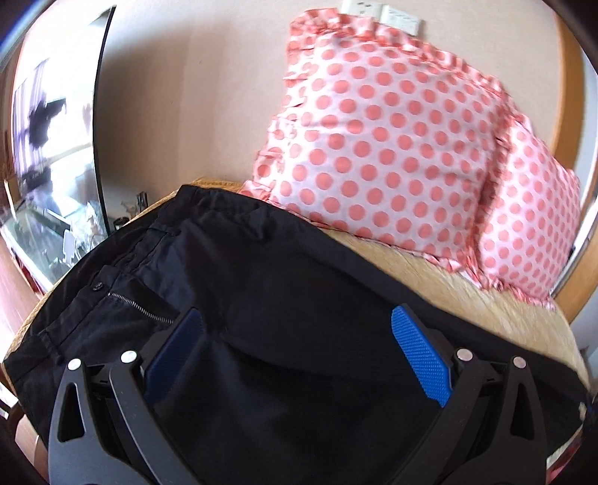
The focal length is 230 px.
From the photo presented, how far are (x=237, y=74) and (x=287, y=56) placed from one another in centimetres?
12.0

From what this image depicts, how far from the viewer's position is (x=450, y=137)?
1.036 ft

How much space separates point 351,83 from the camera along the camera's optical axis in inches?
12.35

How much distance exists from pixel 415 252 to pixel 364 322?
0.234m

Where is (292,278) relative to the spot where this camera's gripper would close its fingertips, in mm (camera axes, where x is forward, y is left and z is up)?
(136, 6, -6)

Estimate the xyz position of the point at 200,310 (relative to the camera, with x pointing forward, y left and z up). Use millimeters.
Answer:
(195, 91, -62)

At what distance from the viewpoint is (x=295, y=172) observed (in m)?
0.376

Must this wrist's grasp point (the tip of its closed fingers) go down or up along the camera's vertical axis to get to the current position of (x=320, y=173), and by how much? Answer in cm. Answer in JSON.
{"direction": "up", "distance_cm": 15.0}

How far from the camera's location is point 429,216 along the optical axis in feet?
1.179

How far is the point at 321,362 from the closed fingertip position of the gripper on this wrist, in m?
0.086

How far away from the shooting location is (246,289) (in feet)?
0.780

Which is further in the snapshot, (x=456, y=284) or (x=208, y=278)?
(x=456, y=284)

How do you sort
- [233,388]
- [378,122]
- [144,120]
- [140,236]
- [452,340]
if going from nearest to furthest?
[233,388], [452,340], [140,236], [378,122], [144,120]

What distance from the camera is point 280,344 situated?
18.6cm

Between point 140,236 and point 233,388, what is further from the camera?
point 140,236

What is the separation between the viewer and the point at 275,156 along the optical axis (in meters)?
0.413

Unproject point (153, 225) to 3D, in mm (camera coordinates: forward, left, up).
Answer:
(286, 209, 27)

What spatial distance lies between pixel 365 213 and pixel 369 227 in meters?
0.026

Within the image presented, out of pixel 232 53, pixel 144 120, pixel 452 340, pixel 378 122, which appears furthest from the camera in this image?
pixel 144 120

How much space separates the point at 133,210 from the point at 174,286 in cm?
56.5

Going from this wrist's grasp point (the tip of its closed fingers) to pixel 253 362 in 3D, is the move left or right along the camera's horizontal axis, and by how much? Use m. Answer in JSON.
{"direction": "left", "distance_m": 0.037}

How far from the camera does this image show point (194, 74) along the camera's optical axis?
0.406 metres

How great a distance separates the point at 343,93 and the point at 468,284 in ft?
1.378

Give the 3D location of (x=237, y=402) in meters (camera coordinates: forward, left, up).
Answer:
(0.141, 0.047, -0.122)

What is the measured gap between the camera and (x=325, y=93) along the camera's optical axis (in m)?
0.331

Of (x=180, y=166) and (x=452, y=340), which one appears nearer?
(x=452, y=340)

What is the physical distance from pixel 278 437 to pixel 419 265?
1.164ft
